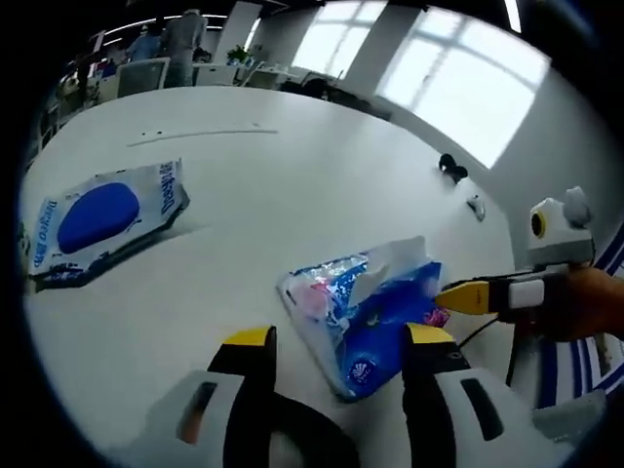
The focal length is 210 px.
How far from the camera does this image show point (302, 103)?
2.167 ft

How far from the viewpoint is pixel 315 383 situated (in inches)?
4.35

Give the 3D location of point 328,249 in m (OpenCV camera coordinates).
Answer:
(-0.004, 0.008, 0.199)

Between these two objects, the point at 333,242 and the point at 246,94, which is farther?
the point at 246,94

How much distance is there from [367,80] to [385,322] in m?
3.04

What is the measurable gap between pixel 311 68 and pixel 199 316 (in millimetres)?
4133

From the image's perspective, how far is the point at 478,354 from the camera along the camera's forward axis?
173 millimetres

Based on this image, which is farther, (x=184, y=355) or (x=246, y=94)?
(x=246, y=94)

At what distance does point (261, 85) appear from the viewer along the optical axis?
2170 mm

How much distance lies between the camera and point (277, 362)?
4.41 inches

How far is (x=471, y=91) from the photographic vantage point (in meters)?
1.42

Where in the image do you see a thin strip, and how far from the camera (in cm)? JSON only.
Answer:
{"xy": [198, 134], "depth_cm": 25.8}

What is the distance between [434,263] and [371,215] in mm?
118

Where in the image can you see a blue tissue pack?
(366, 312)

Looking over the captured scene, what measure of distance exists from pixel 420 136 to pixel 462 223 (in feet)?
6.96

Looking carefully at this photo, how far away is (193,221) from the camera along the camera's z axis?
0.506 ft

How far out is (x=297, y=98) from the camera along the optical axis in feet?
2.39

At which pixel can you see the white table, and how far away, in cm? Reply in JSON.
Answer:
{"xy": [292, 195], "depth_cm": 23.5}

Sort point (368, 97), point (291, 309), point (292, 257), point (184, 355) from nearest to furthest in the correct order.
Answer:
point (184, 355)
point (291, 309)
point (292, 257)
point (368, 97)

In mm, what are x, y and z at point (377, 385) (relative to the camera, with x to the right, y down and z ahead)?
(31, 98, 114)
